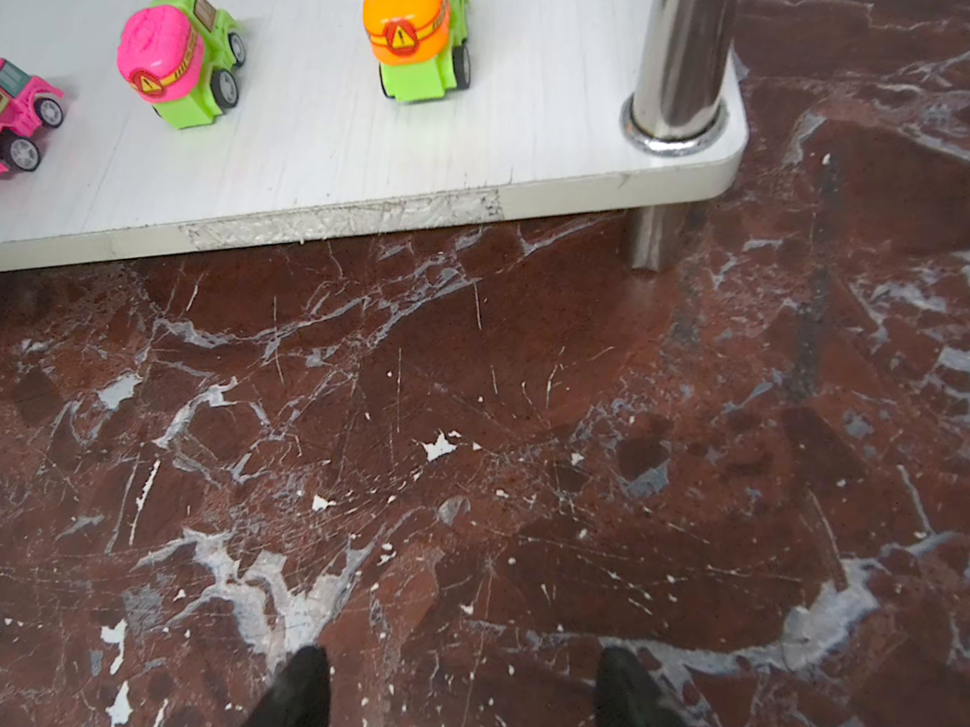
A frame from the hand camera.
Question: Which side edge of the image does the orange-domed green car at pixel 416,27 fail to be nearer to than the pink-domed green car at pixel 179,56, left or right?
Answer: Left.

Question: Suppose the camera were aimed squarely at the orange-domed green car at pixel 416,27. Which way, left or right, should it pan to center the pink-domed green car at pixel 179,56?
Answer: Left.

